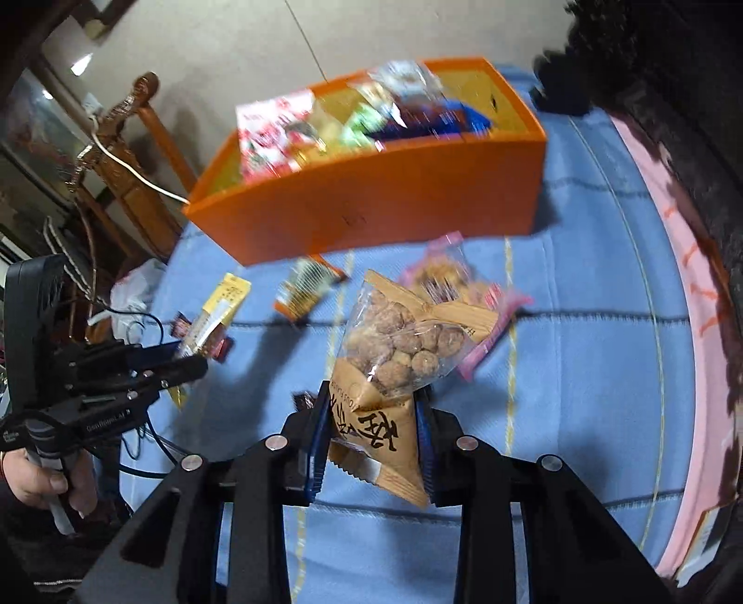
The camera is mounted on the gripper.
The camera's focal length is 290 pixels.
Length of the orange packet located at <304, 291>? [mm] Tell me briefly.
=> The estimate for the length of the orange packet located at <304, 291> is 71 mm.
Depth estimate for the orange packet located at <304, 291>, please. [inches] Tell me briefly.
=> The orange packet located at <304, 291> is at a depth of 10.6 in.
